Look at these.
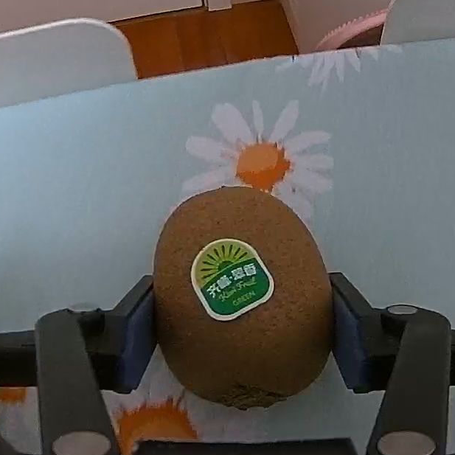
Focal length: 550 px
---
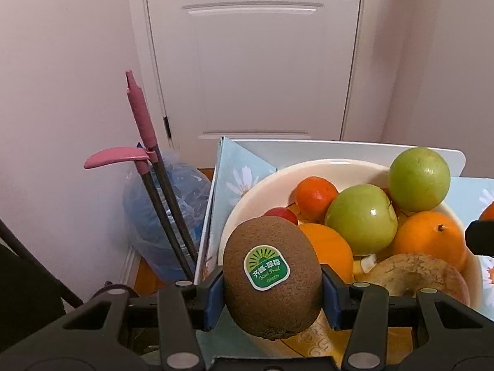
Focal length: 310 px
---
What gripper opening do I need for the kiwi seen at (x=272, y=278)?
I'd put it at 4.4 centimetres.

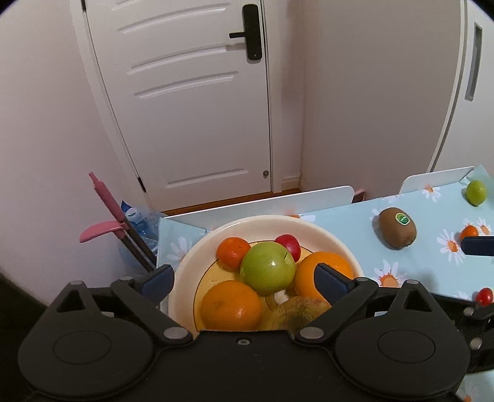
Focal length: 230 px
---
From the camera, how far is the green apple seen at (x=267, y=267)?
Around 21.1 centimetres.

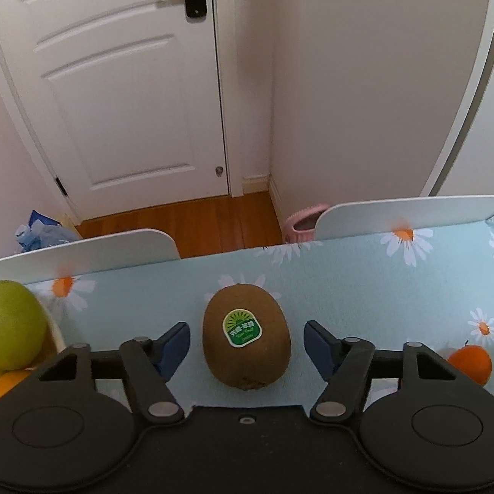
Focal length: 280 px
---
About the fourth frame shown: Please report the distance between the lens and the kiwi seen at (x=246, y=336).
It's about 14.3 centimetres away.

